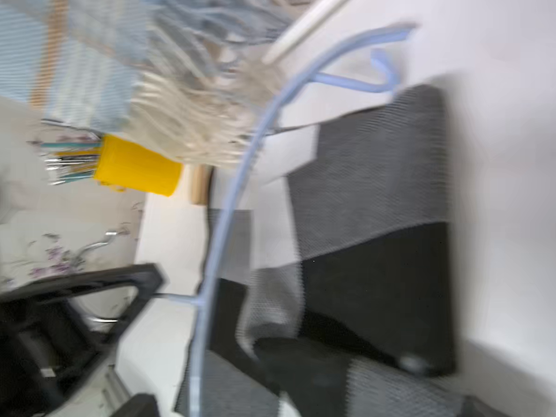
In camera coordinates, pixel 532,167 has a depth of 15.3 centimetres.
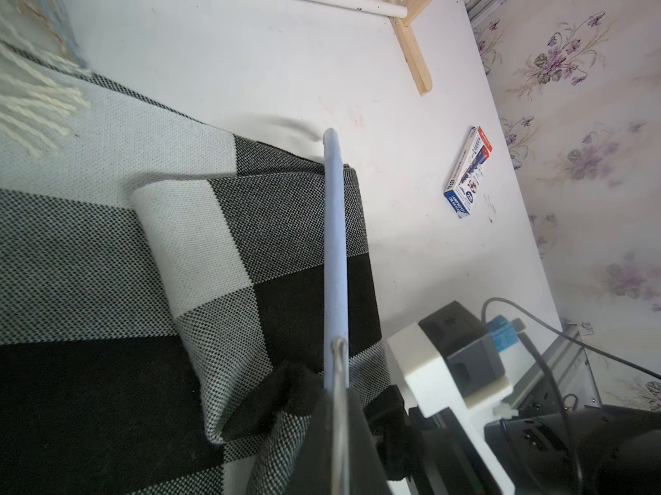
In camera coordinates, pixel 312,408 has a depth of 16.8 centimetres.
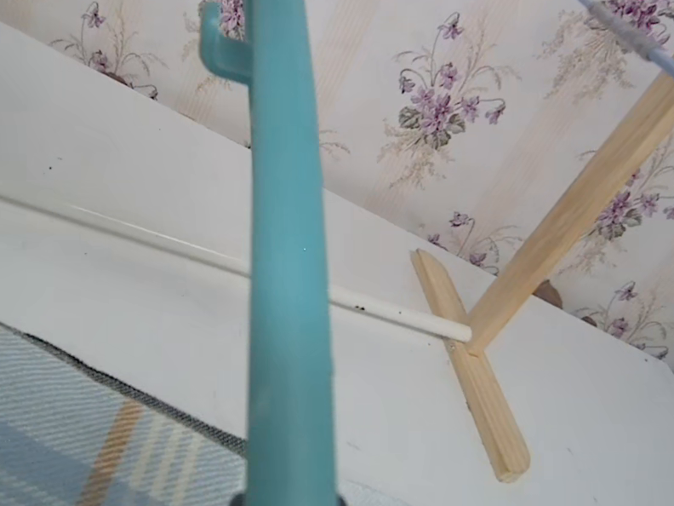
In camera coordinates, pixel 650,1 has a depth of 55.2 centimetres.
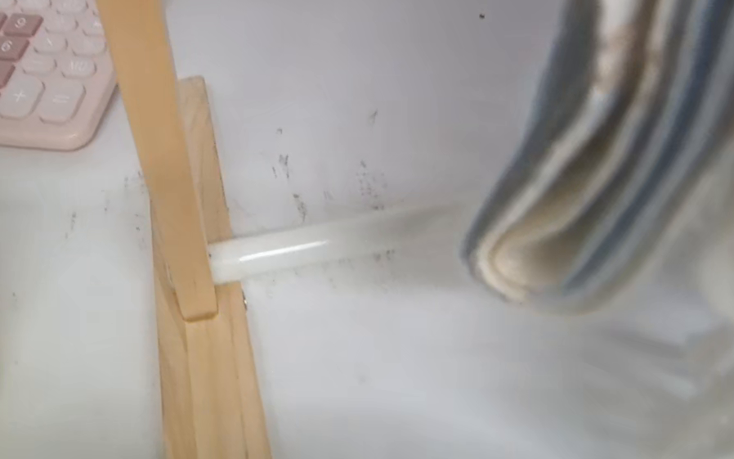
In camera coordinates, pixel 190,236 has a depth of 14.5 centimetres.
